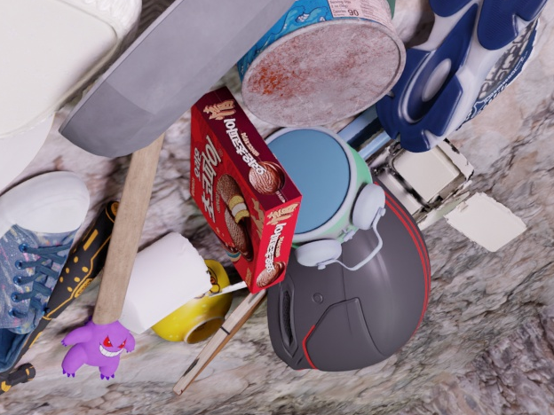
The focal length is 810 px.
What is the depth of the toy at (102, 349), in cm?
95.4
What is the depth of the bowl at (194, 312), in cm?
100.4
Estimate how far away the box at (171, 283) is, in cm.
88.3
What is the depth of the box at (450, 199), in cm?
99.3
